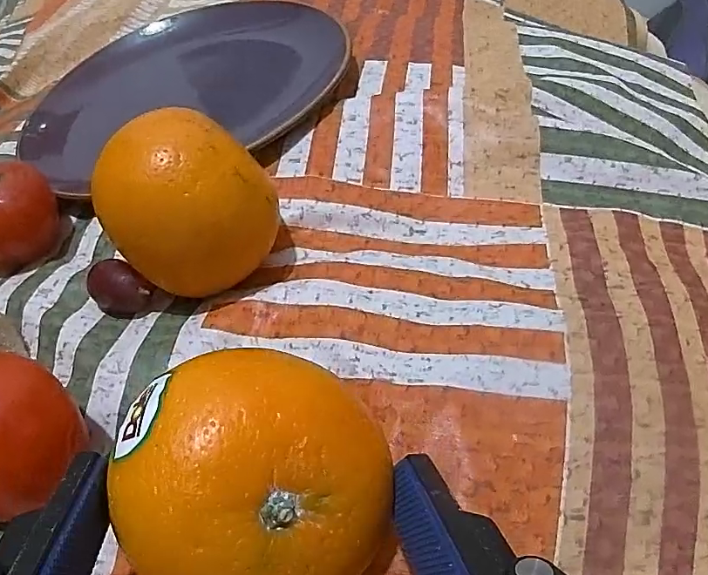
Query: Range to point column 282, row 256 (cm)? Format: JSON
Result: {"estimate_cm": 19.1}
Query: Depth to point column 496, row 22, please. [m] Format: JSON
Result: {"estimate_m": 0.308}
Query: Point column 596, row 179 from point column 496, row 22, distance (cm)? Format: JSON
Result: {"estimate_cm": 15.3}
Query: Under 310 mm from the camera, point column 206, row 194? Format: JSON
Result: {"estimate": true}
